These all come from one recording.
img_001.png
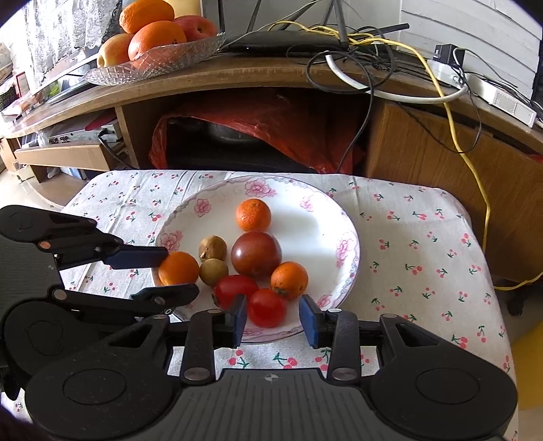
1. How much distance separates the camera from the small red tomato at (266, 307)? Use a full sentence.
The depth of the small red tomato at (266, 307) is 17.0 centimeters.
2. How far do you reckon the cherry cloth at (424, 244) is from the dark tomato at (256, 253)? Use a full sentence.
The straight-line distance between the cherry cloth at (424, 244) and the dark tomato at (256, 253) is 18.0 centimeters.
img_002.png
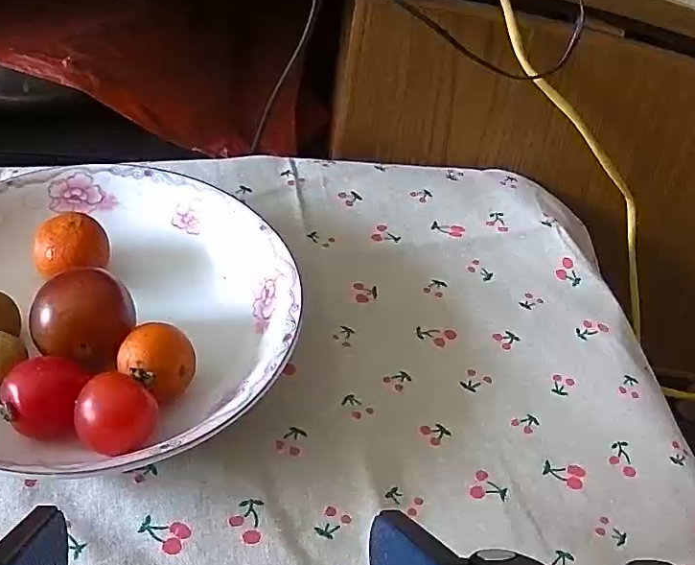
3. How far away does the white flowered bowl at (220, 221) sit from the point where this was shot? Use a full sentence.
The estimated depth of the white flowered bowl at (220, 221) from the camera is 32.2 centimeters.
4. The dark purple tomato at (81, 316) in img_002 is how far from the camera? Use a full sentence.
The dark purple tomato at (81, 316) in img_002 appears at a camera distance of 24.8 centimeters.
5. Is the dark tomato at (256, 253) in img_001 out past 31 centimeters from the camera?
no
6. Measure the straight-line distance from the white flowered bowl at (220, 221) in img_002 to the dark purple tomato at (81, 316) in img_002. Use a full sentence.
The vector from the white flowered bowl at (220, 221) in img_002 to the dark purple tomato at (81, 316) in img_002 has a length of 9.3 centimeters.
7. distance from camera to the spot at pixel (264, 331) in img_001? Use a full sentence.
From where the picture was taken, the spot at pixel (264, 331) in img_001 is about 16.6 centimeters away.
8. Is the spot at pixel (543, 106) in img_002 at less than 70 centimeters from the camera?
yes
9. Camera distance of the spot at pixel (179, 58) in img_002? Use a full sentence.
The z-distance from the camera to the spot at pixel (179, 58) in img_002 is 46.6 centimeters.
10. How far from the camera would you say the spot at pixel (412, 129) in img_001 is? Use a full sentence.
Along the camera's viewing axis, the spot at pixel (412, 129) in img_001 is 24.8 centimeters out.
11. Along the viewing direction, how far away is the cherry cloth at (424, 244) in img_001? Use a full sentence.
Looking through the camera, the cherry cloth at (424, 244) in img_001 is about 23.6 centimeters away.
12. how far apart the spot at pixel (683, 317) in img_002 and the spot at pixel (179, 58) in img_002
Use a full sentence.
The distance of the spot at pixel (683, 317) in img_002 from the spot at pixel (179, 58) in img_002 is about 39.5 centimeters.
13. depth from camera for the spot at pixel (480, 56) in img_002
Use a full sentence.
The spot at pixel (480, 56) in img_002 is at a depth of 37.3 centimeters.
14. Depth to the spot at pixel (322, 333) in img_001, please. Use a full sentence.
Seen from the camera, the spot at pixel (322, 333) in img_001 lies at a depth of 9.5 centimeters.
